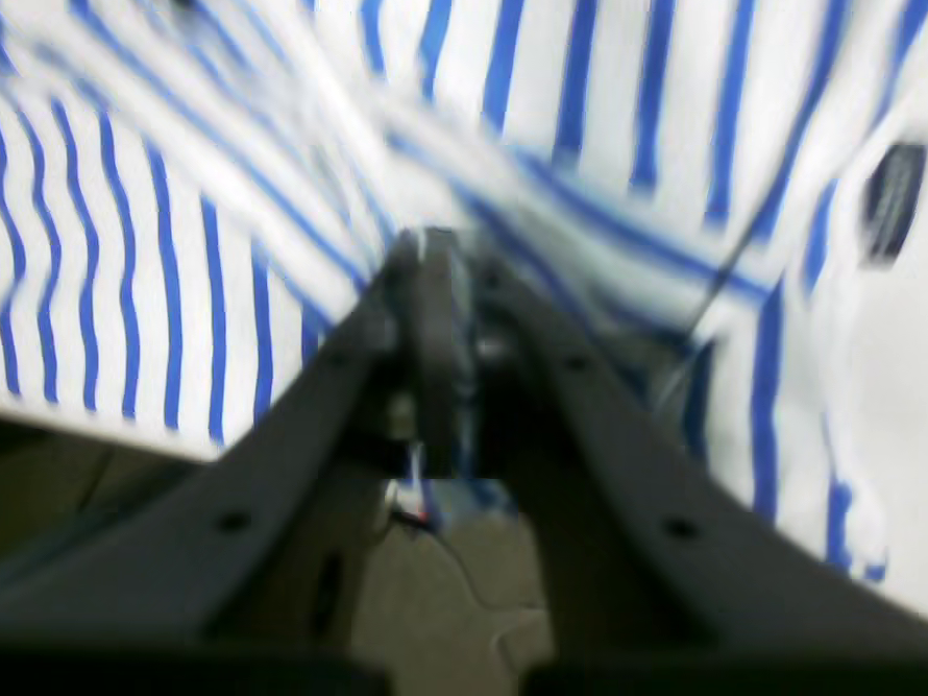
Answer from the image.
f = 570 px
Please tell me how long the small dark tag is. Report lengths in mm. Reply in plain English. -> Along its longest axis, the small dark tag measures 30mm.
Can you tell how far the T-shirt is from the camera, in mm? Reply in plain English. -> The camera's distance to the T-shirt comes out to 190mm.
Find the depth of the small dark tag. Report lengths in mm. Reply in plain English. -> The distance from the camera to the small dark tag is 138mm.
